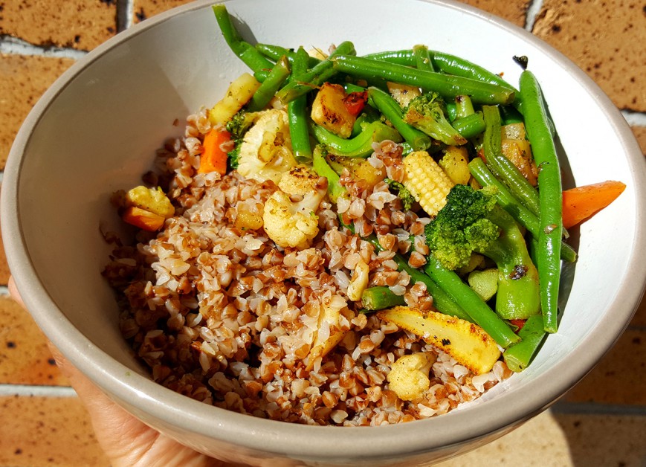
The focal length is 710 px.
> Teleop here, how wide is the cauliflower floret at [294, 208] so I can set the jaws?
1.6 cm.
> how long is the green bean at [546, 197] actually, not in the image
7.4 cm.
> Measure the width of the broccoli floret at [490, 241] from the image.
2.3 cm.
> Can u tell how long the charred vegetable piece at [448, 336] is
3.6 cm.
